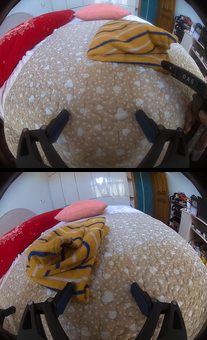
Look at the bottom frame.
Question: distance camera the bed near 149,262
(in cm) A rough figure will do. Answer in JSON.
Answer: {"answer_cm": 14}

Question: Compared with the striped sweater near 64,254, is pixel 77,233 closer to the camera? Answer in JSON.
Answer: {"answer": false}

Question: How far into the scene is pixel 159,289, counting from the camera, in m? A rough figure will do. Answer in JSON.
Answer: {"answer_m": 0.10}

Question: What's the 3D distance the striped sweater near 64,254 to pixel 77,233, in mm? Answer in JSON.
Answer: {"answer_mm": 52}

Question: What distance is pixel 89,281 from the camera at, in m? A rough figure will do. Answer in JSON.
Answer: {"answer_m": 0.13}

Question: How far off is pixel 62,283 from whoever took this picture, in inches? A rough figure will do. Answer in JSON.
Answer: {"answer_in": 4}

